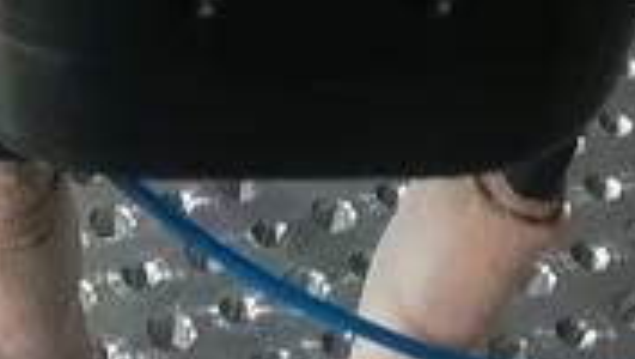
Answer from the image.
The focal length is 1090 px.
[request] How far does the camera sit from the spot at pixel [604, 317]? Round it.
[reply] about 9 inches
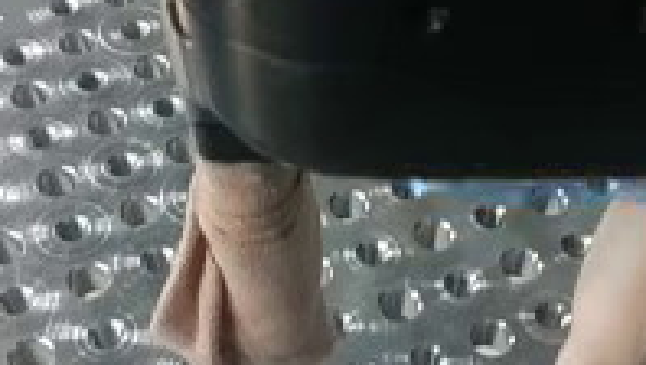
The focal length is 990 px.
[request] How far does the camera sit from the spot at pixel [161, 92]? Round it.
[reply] about 9 inches
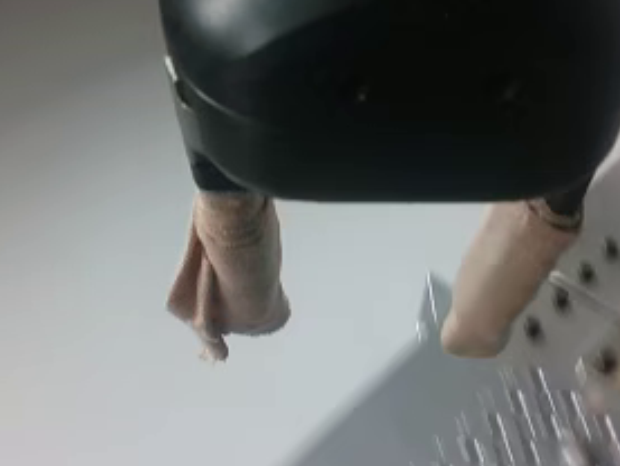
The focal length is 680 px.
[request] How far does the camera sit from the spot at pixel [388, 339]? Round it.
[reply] about 17 inches
